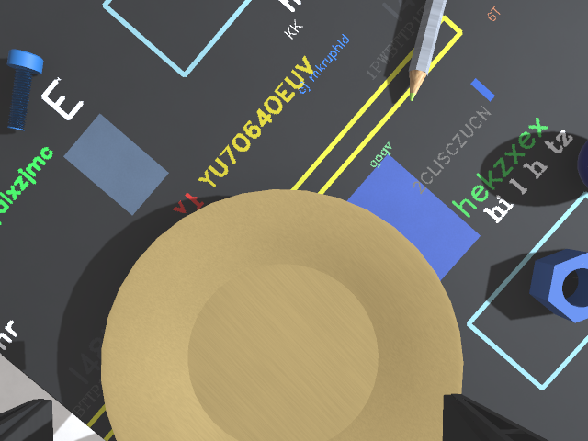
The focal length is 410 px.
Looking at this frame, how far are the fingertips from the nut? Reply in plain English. 17.6 centimeters in a straight line.
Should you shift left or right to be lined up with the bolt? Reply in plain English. That's left.
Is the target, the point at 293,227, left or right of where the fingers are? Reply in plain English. Right.
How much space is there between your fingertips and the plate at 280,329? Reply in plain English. About 11.2 centimeters straight-line.
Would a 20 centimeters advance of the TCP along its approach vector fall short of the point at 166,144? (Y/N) N
